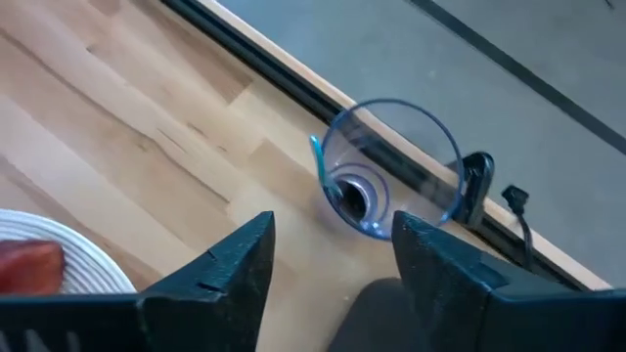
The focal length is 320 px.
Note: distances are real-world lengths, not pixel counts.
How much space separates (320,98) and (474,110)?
1.191 meters

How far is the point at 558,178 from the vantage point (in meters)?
1.270

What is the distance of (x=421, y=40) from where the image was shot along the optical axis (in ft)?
4.508

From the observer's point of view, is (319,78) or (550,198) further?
(550,198)

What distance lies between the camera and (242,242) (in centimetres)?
7.9

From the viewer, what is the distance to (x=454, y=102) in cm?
131.0

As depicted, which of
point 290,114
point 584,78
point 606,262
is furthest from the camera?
point 584,78

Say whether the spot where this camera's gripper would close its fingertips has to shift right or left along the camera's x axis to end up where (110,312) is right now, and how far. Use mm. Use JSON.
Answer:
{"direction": "left", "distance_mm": 32}

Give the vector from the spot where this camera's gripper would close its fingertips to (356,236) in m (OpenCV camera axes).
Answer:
(0.033, 0.041, 0.212)

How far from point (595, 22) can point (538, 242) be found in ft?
5.902

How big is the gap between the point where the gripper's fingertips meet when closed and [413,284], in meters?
0.028

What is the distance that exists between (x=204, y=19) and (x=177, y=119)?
121 millimetres

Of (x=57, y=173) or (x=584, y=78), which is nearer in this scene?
(x=57, y=173)

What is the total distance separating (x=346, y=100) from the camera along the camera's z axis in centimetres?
34.9

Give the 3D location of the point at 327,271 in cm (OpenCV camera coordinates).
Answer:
(1.4, 9.2, 31.1)

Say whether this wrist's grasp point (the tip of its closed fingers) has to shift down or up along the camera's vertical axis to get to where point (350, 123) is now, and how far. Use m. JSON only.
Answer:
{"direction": "up", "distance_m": 0.075}

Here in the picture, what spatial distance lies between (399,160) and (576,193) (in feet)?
4.384

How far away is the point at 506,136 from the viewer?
1.298 m

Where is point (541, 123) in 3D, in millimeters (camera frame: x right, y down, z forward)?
(965, -225, 1333)

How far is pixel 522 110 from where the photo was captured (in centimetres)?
134.0

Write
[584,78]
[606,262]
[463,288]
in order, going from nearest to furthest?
[463,288], [606,262], [584,78]

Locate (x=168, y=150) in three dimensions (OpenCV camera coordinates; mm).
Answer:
(-148, -28, 327)

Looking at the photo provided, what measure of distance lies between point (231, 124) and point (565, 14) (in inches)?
73.71

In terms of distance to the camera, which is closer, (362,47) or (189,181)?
(189,181)

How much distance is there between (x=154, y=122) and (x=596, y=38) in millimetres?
1964

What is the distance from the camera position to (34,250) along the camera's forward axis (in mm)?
263

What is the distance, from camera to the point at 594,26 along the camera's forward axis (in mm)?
1492
